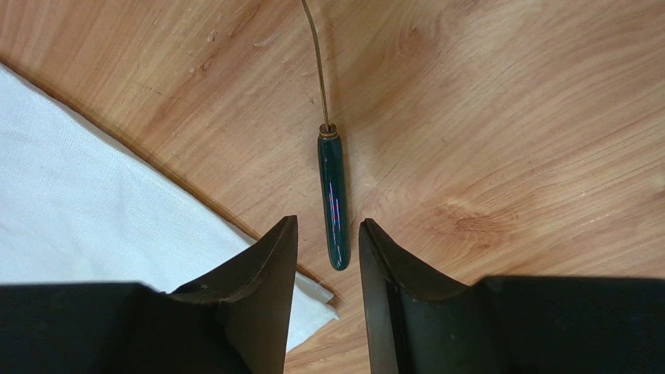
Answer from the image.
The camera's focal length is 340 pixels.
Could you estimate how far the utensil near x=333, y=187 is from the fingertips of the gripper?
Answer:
Around 0.8 in, I'd say.
